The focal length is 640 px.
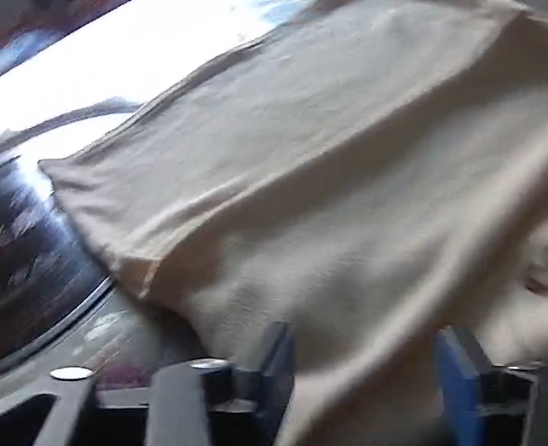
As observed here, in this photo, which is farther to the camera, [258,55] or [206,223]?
[258,55]

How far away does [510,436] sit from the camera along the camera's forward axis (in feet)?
0.323

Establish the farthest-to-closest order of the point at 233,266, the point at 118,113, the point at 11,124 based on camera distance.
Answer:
the point at 11,124 → the point at 118,113 → the point at 233,266

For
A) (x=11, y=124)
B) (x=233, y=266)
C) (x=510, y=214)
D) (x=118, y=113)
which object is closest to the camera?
(x=510, y=214)

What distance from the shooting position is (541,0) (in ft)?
1.217

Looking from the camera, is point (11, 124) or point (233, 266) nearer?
point (233, 266)

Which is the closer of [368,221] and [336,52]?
[368,221]

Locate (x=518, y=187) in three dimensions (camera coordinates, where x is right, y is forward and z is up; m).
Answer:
(0.089, 0.218, 0.013)

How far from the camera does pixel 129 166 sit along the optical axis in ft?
1.196

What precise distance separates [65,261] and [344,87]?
0.590ft

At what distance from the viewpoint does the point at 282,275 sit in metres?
0.222

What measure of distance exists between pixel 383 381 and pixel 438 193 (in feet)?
0.304

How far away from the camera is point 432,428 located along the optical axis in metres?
0.165

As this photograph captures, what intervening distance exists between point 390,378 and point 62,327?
0.164 meters

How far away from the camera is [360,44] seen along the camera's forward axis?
0.388 metres

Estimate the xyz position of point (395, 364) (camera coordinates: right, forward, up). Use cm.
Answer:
(3.4, 17.7, -4.1)

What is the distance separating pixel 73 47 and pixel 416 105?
46.3 cm

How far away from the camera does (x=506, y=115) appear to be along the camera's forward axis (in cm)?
26.6

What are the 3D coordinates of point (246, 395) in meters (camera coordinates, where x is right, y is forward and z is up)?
(-0.005, 0.109, -0.030)

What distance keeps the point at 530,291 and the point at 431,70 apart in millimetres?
182

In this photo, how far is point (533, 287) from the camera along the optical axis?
0.607 feet

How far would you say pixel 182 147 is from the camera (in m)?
0.358

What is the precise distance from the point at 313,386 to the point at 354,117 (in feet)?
0.570
